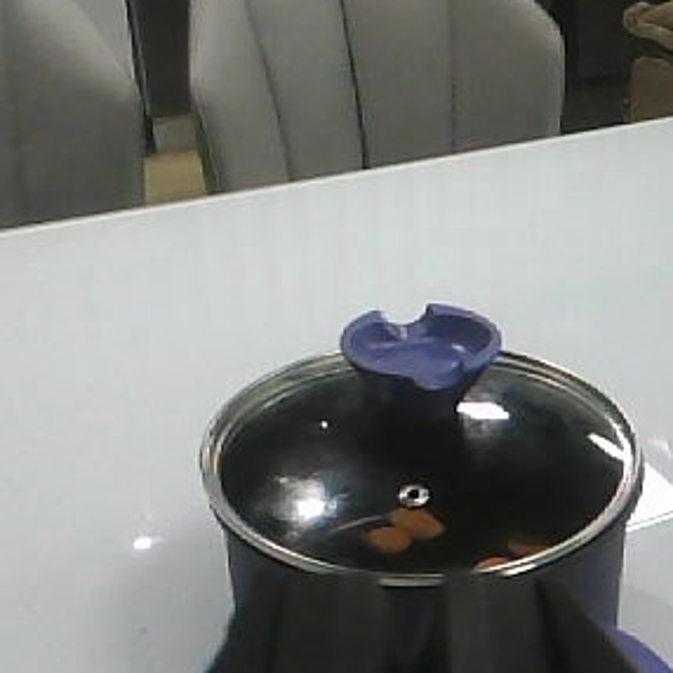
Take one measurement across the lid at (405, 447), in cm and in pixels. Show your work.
Actual size ≈ 17.0 cm
Opposite edges: (203, 471), (624, 422)
Apparent size = √((624 - 203)² + (471 - 422)²) = 424 px
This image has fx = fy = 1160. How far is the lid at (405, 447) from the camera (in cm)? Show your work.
Distance from the camera = focal length × actual size / apparent size = 1160 × 17.0 / 424 = 46.5 cm
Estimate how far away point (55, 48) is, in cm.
126.4
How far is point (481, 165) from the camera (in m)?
1.03
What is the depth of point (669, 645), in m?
0.49
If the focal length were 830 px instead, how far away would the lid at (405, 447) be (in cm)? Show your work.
Distance from the camera = focal length × actual size / apparent size = 830 × 17.0 / 424 = 33.3 cm
